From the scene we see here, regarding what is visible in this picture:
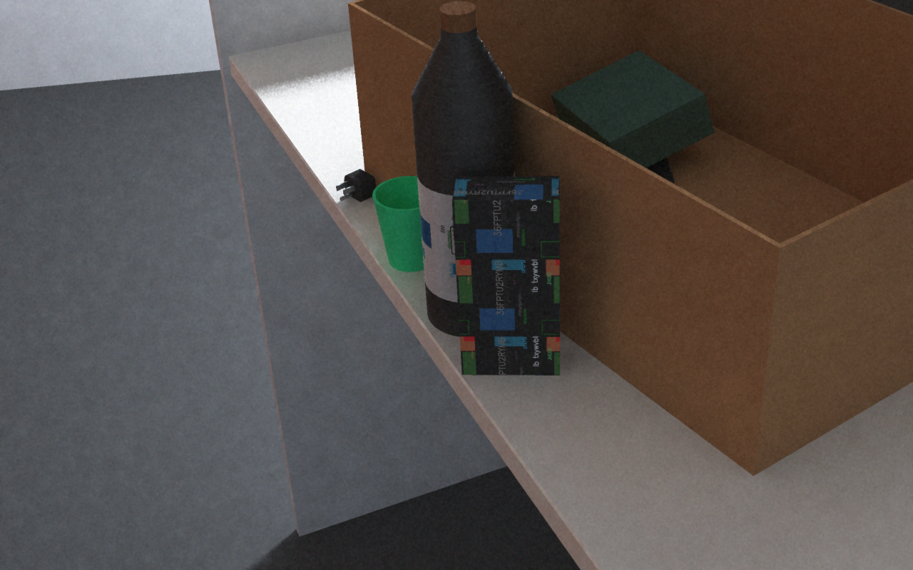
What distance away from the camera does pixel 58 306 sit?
2.92m

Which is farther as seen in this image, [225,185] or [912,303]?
[225,185]

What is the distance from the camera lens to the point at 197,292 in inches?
115.73

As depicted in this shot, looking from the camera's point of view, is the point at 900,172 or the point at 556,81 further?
the point at 556,81

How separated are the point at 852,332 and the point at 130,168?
8.932 ft

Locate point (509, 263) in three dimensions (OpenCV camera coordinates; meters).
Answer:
(0.045, -0.018, 1.086)

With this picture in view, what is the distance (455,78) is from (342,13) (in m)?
0.78

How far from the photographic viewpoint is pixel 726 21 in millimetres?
1440

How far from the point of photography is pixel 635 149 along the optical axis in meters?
1.39

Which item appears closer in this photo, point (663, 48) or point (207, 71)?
point (663, 48)

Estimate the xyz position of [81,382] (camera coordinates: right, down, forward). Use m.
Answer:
(-0.786, 0.206, 2.682)

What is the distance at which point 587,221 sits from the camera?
3.614 feet

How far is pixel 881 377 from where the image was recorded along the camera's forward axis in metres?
1.08

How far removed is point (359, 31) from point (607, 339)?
432 mm

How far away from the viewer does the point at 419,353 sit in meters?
2.18

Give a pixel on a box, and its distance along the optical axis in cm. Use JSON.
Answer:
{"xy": [508, 273], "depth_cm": 109.2}

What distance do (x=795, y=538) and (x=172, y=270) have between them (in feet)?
7.41

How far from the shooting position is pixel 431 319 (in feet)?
4.01
